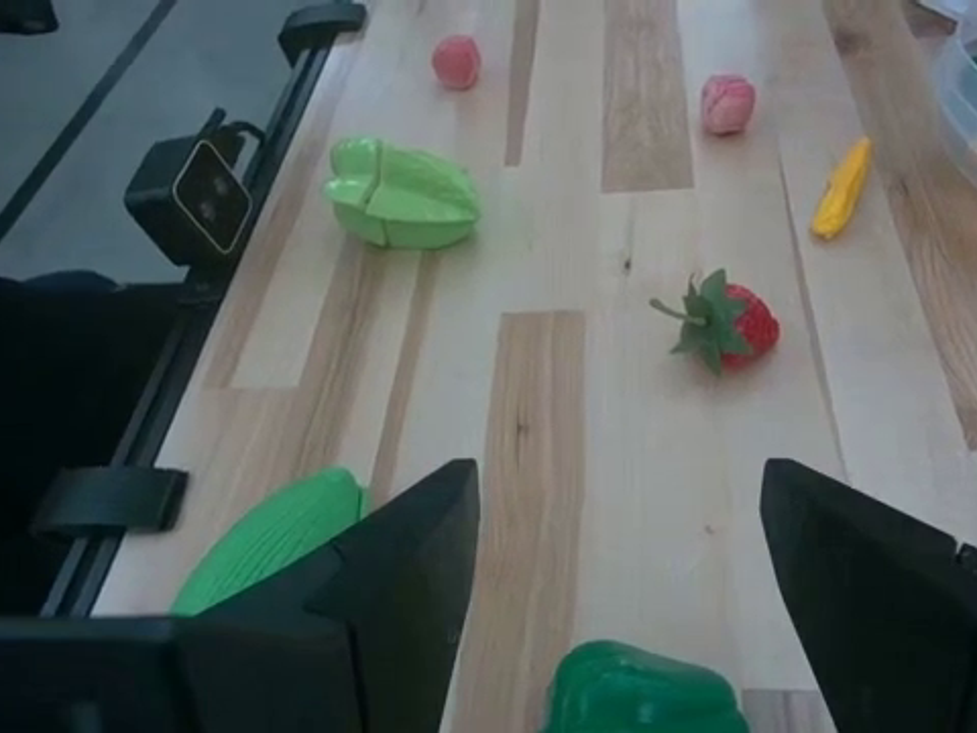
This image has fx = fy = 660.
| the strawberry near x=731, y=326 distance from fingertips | 15.0cm |
